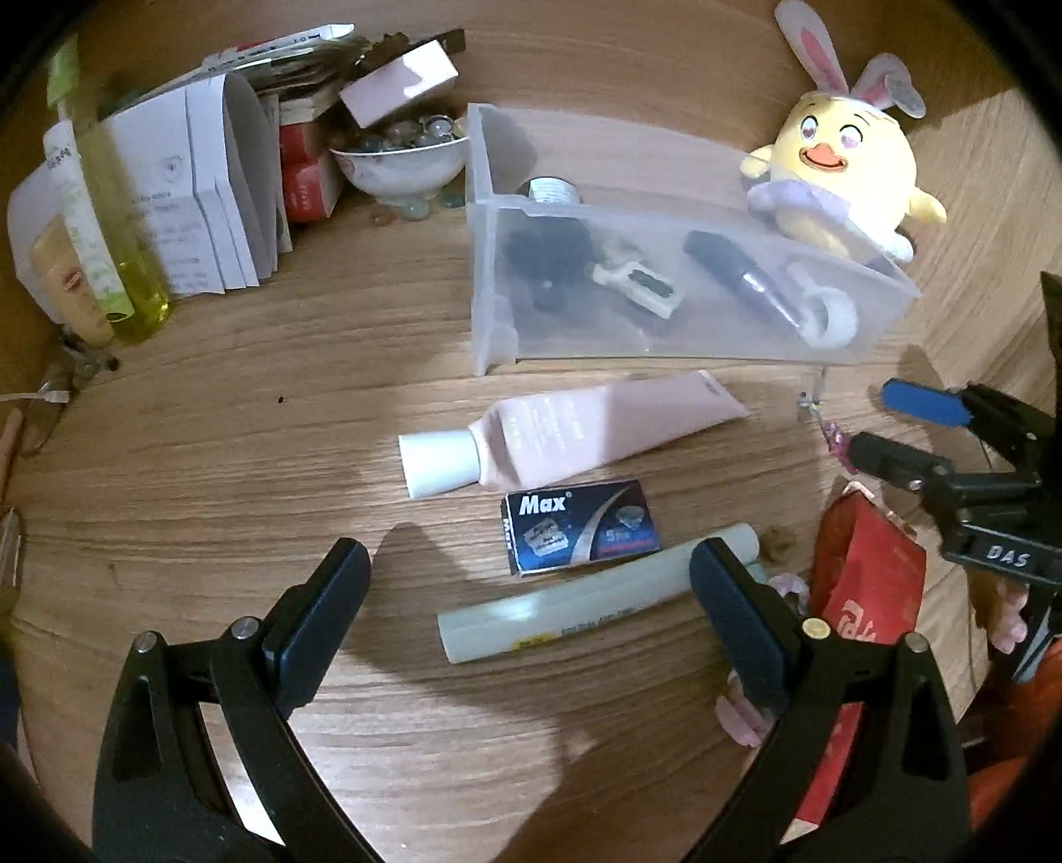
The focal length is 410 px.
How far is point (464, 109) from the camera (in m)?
0.257
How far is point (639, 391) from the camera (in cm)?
16.1
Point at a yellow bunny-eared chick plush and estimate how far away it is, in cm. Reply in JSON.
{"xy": [816, 145], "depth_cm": 22.1}
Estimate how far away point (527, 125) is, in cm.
20.4
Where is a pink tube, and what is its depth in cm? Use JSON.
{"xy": [532, 441], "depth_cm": 14.0}
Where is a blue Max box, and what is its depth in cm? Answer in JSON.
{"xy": [565, 526], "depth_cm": 12.7}
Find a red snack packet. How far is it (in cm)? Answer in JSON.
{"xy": [868, 570], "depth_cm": 10.3}
